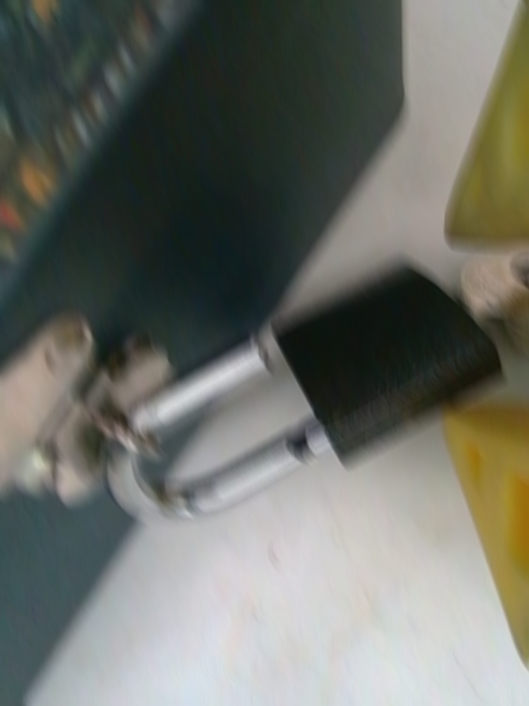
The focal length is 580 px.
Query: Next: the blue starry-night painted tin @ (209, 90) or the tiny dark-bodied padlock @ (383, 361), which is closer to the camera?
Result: Weighing the blue starry-night painted tin @ (209, 90) against the tiny dark-bodied padlock @ (383, 361) for camera distance, the nearer is the blue starry-night painted tin.
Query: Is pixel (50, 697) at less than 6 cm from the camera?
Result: no
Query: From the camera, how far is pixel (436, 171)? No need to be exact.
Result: Along the camera's viewing axis, pixel (436, 171) is 12 cm out.
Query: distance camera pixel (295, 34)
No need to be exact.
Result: As far as I can tell, pixel (295, 34) is 6 cm from the camera.
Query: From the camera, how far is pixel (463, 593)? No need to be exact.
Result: Pixel (463, 593) lies at roughly 10 cm from the camera.
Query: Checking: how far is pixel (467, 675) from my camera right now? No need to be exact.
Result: The z-distance from the camera to pixel (467, 675) is 10 cm.
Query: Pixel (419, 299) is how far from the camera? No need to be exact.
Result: The estimated depth of pixel (419, 299) from the camera is 9 cm.
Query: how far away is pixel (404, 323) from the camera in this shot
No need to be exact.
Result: The distance from the camera to pixel (404, 323) is 9 cm.
